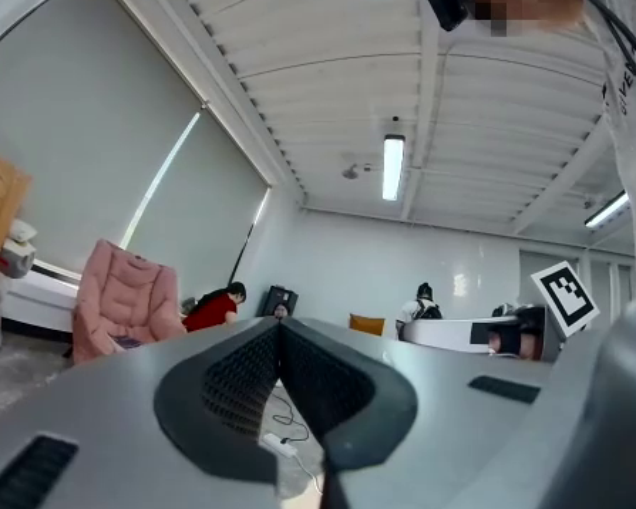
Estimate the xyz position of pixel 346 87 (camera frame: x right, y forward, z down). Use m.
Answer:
(0.333, 1.685, -1.557)

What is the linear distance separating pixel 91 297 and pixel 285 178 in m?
2.967

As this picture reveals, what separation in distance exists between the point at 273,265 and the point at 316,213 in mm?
1336

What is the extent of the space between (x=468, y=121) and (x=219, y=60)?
8.278 feet

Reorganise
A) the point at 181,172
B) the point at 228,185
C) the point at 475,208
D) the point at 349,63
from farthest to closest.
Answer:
the point at 475,208
the point at 228,185
the point at 181,172
the point at 349,63

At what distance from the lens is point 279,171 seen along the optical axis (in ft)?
9.942

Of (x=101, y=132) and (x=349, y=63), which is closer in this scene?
(x=101, y=132)

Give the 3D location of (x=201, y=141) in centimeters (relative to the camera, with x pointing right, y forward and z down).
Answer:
(-122.1, 185.4, -119.1)

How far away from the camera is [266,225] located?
10.453 ft

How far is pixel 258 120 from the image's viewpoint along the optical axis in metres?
2.225

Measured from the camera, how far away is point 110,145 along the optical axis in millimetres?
1019

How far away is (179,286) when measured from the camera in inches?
81.76

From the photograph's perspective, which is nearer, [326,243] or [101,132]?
[101,132]

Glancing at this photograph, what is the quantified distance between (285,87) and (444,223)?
325.3 cm

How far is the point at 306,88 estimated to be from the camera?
177.5 cm

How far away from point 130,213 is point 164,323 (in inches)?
41.77

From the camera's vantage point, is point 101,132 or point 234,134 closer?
point 101,132

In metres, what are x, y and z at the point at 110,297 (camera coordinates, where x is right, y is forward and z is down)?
(-1.252, 0.969, 0.331)

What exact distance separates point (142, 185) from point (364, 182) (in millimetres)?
2930

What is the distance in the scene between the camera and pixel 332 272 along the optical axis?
3.760m

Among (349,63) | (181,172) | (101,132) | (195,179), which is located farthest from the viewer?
(195,179)

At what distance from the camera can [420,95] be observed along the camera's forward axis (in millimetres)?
1535

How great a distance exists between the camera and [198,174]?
6.394 ft
